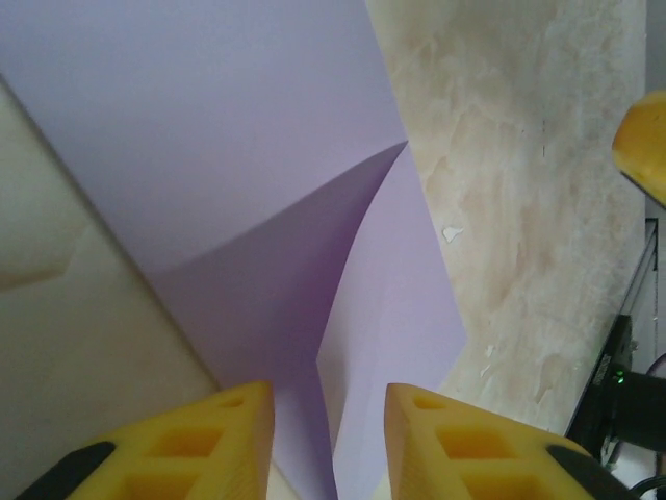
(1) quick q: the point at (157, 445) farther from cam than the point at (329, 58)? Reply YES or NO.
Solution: NO
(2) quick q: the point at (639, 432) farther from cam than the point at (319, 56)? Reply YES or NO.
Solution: YES
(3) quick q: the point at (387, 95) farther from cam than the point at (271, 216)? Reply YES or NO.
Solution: YES
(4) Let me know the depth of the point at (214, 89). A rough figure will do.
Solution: 9 cm
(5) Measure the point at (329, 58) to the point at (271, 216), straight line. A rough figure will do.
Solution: 5 cm
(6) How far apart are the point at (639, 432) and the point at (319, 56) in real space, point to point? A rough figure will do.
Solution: 40 cm
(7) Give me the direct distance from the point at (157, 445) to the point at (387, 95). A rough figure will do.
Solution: 12 cm
